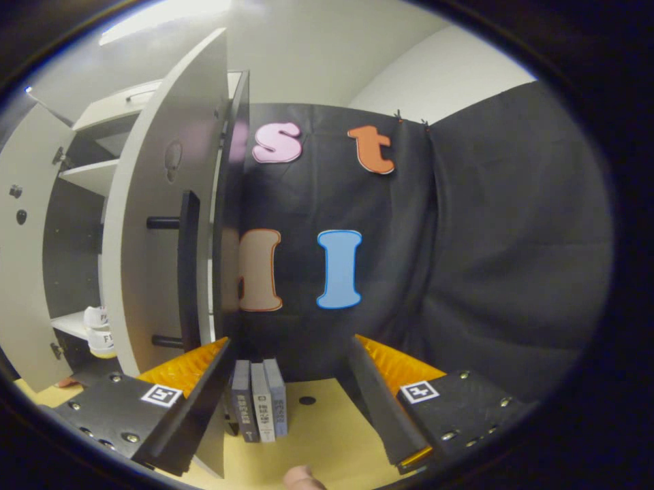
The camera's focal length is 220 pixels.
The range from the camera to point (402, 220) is 83 cm.
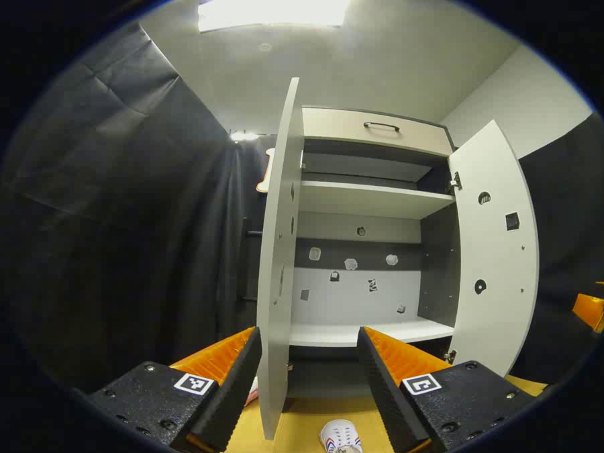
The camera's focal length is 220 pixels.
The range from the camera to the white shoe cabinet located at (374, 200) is 64 cm.
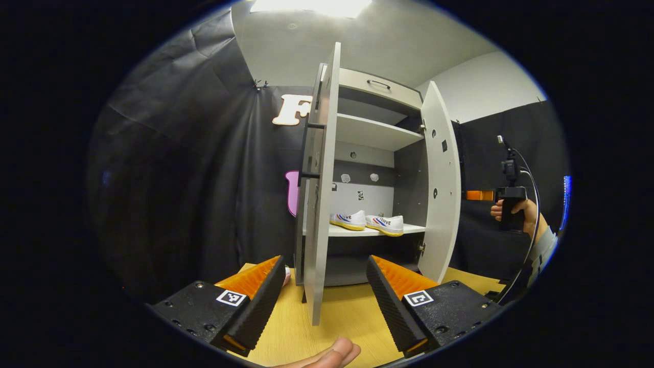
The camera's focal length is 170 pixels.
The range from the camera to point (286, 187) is 94 cm.
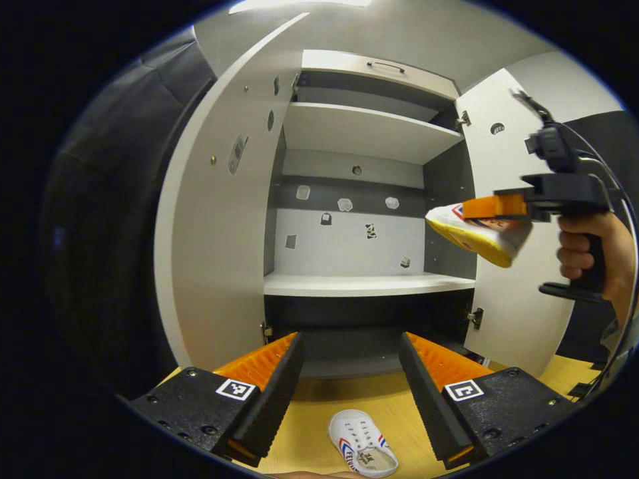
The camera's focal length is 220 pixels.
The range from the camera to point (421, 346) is 11 cm.
